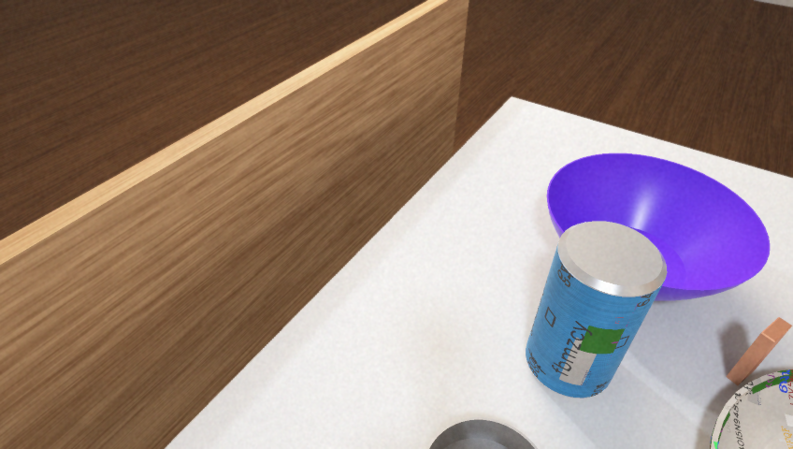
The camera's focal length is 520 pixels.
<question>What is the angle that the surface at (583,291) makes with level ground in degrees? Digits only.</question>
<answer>90</answer>
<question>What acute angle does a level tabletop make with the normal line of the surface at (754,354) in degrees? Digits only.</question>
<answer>0</answer>
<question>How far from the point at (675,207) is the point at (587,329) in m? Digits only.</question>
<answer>0.242</answer>
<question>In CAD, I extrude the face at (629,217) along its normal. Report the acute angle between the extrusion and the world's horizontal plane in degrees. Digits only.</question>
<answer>42</answer>
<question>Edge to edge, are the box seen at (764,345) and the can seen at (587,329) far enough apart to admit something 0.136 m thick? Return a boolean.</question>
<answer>false</answer>
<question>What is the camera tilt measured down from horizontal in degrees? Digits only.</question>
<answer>42</answer>
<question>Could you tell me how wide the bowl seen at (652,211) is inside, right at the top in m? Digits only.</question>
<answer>0.175</answer>
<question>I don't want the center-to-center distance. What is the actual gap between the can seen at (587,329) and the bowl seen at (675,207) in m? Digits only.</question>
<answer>0.015</answer>
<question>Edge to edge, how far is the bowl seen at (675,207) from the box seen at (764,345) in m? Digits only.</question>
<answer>0.031</answer>
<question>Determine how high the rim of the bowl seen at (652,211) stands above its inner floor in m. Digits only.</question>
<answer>0.058</answer>
